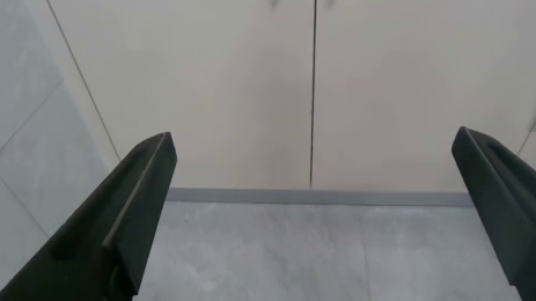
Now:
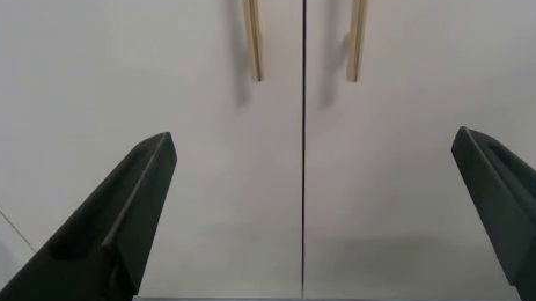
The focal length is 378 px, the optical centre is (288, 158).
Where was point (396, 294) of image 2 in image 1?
[383, 186]
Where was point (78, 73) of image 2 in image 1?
out of view
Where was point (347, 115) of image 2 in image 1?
[344, 13]
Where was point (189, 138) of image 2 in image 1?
[239, 30]
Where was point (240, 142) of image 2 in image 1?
[272, 35]
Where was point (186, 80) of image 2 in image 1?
out of view
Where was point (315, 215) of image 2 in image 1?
[321, 101]
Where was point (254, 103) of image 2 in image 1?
[283, 3]
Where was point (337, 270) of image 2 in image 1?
[337, 158]
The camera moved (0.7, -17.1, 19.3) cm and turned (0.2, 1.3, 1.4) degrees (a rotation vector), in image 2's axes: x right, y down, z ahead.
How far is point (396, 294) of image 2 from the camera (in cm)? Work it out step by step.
In image 1: (383, 186)
Lens distortion: small
Corrected for the turn = (383, 186) rotated by (-0.2, -1.3, -1.4) degrees = (375, 185)
Disparity in y = 185 - 294 = -109 px
Pixels from centre = 185 - 158 = 27 px
Depth = (focal length × move down - pixels from centre × move ahead) / disparity = (378 × (-17.1) - 27 × 19.3) / (-109) = (-6463.8 - 521.1) / (-109) = -6984.9 / (-109) = 64.1 cm
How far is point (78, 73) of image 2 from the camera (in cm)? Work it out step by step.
In image 1: out of view, so can't triangulate
Depth ≈ 32.9 cm
